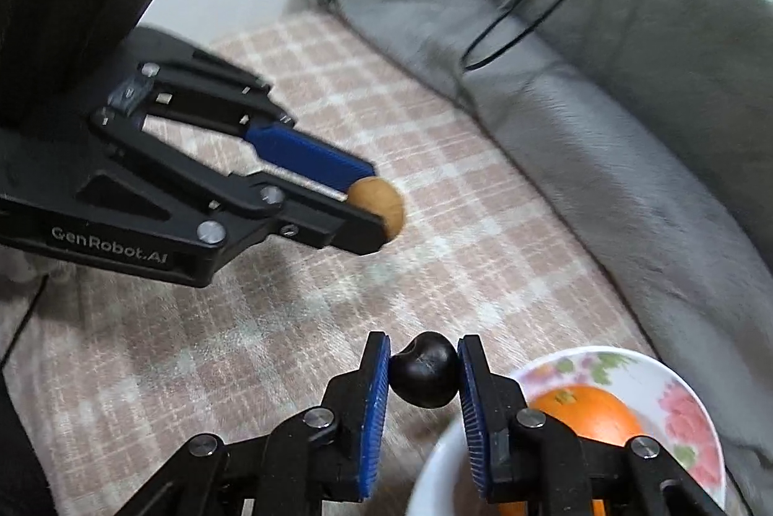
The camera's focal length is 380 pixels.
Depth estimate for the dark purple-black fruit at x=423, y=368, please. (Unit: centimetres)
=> 10.8cm.
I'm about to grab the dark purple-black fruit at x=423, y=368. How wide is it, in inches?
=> 0.9in.
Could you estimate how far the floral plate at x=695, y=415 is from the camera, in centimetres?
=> 15.4cm.
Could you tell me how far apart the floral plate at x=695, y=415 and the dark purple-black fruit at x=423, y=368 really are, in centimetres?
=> 16.8cm.
